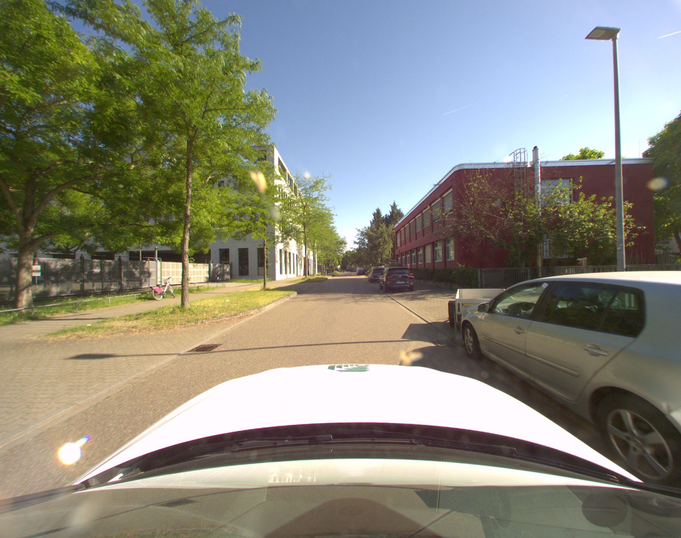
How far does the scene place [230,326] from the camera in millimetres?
7332

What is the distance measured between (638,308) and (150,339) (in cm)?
794

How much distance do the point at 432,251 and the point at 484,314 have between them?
22061mm

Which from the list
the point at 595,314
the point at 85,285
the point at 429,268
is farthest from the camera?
the point at 429,268

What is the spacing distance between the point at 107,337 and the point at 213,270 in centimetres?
2641

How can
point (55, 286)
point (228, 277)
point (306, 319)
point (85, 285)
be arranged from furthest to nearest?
point (228, 277), point (85, 285), point (55, 286), point (306, 319)

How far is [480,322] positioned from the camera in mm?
3987

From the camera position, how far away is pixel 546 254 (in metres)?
18.4

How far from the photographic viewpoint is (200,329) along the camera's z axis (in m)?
6.89

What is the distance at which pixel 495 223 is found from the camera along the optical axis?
18249mm

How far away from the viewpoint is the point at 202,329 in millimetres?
6858

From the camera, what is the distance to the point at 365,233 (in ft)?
198

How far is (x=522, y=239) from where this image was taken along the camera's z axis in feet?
51.0

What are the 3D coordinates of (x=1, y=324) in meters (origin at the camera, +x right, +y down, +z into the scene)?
(-9.99, 1.63, 7.40)

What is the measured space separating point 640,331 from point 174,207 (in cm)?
1354

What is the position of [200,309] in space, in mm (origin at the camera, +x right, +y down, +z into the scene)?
(-5066, 1441, 8901)

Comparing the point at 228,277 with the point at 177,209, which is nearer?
the point at 177,209

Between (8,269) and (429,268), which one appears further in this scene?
(429,268)

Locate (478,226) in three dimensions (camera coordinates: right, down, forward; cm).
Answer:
(817, -249, 1562)

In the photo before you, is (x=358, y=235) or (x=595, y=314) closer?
(x=595, y=314)

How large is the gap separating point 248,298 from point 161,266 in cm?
1472

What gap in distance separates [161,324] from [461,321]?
7664 mm

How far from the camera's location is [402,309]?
9.45 meters
